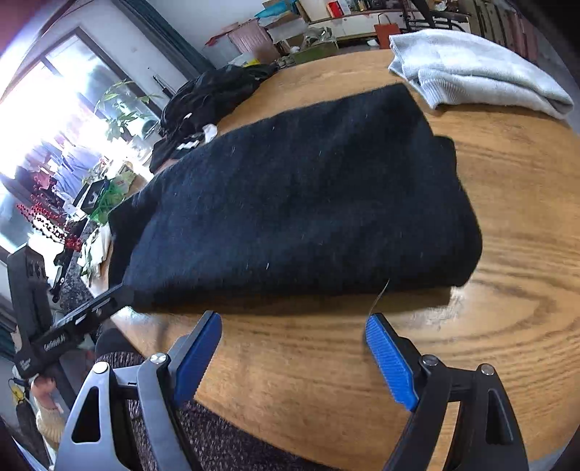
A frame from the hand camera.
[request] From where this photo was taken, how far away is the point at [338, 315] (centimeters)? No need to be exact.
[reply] Close to 14 cm.
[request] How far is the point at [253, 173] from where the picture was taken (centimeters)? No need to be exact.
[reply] It's roughly 17 cm from the lens.
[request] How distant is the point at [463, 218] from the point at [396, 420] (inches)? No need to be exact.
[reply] I'd say 5 in.
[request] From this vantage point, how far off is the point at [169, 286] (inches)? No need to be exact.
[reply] About 7 in from the camera.
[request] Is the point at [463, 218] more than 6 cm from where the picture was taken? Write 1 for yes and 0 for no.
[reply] 1
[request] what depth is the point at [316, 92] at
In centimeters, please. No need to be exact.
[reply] About 30 cm.
